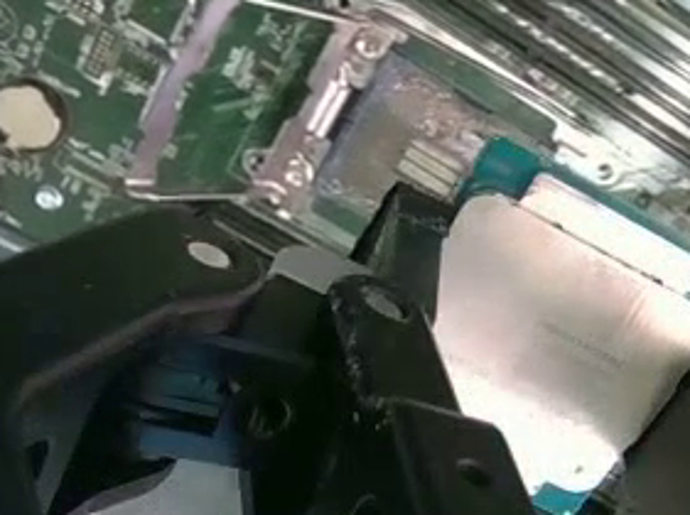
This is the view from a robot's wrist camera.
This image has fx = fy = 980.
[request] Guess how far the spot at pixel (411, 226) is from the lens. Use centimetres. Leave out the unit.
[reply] 13.9
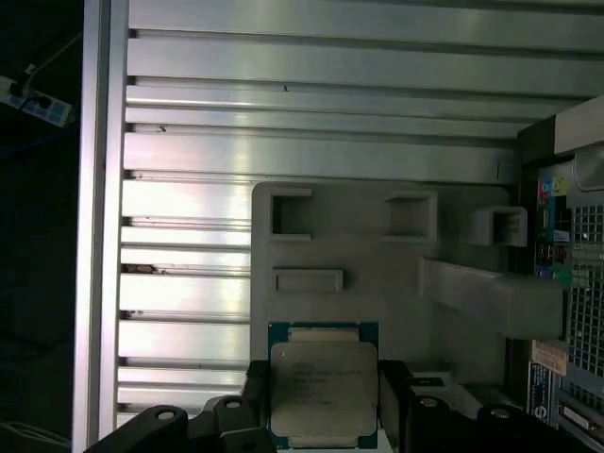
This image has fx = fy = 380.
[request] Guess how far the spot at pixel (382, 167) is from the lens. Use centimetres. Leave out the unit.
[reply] 31.8
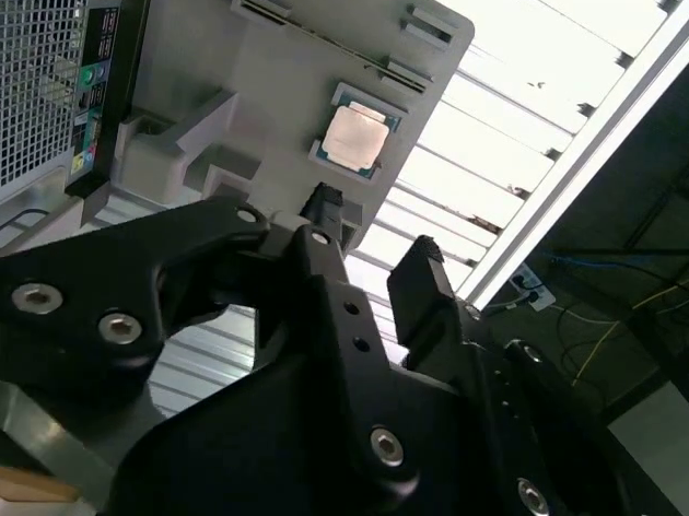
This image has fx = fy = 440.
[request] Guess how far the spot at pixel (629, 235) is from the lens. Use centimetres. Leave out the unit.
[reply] 126.2
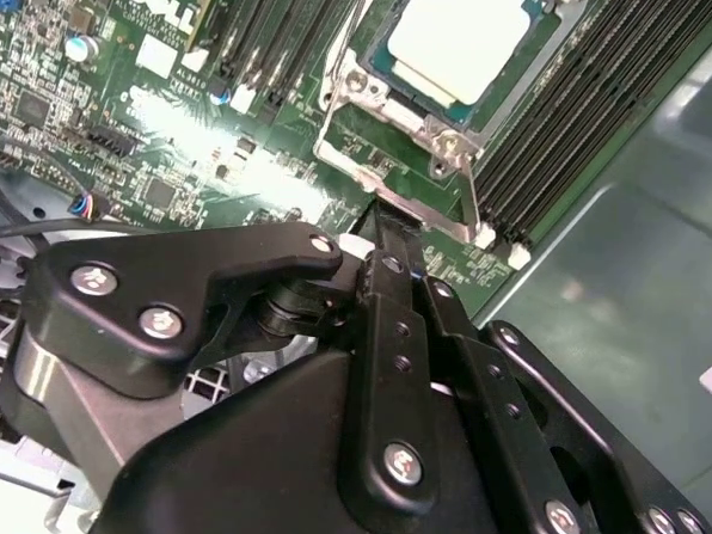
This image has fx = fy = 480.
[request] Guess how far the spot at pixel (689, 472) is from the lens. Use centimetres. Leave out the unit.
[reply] 12.7
